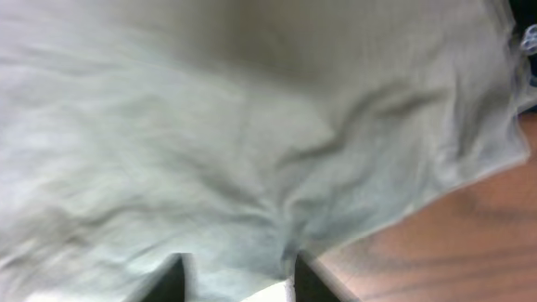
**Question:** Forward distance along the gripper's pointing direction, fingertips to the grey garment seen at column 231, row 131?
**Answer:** 116 millimetres or so.

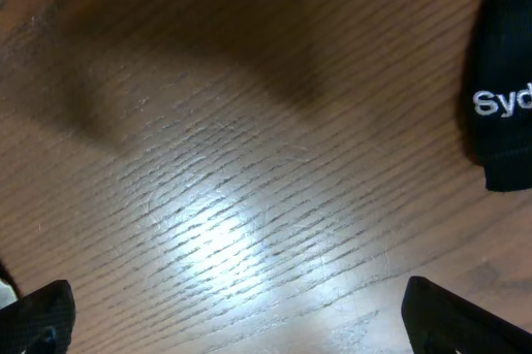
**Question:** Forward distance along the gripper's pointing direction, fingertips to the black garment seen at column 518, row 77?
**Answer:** 51 millimetres or so.

